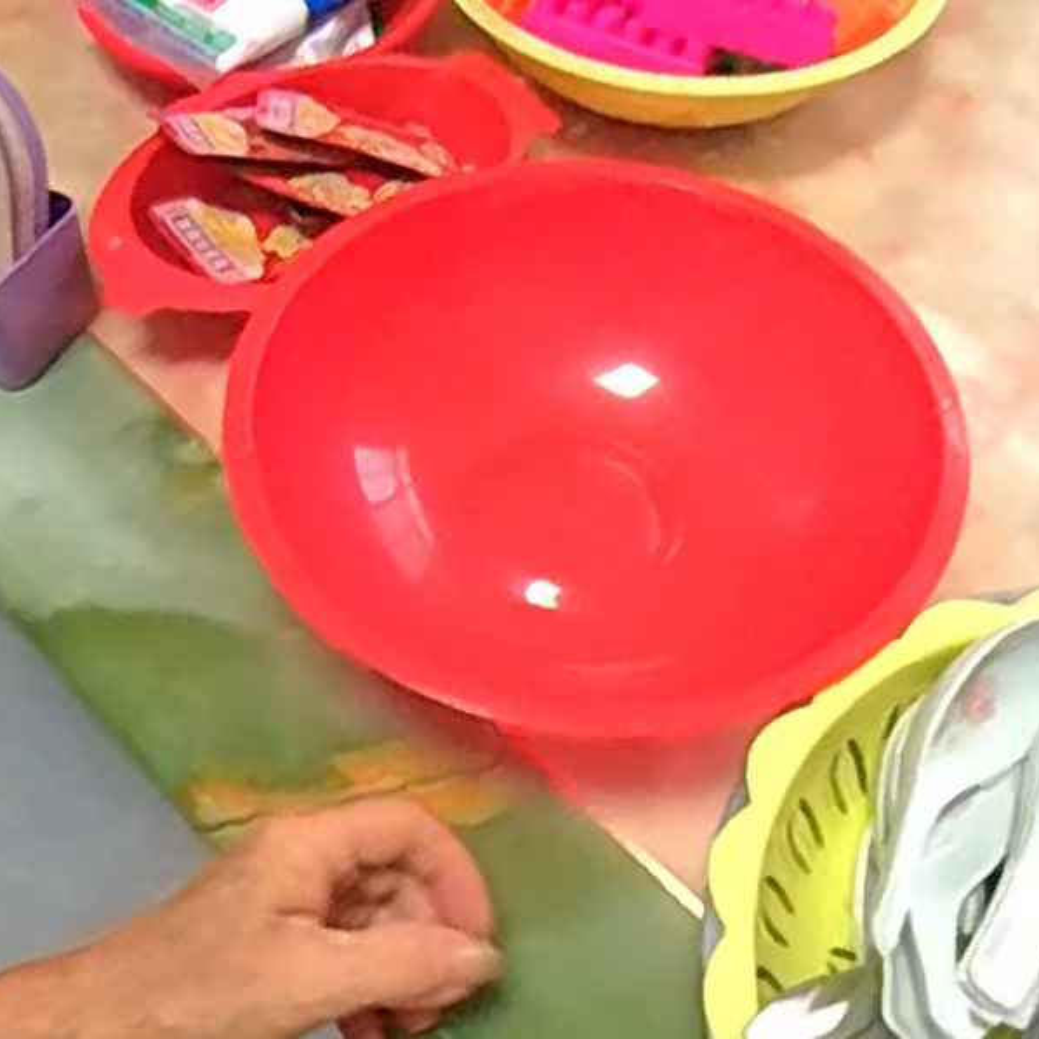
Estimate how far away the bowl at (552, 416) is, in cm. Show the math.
Edge pixels: (221, 462), (971, 462)
Actual size ≈ 27.6 cm
Size in the image = 971 - 221 = 750 px
Focal length ≈ 1270 px
Distance from the camera = focal length · actual size / size in the image = 1270 · 27.6 / 750 = 46.7 cm
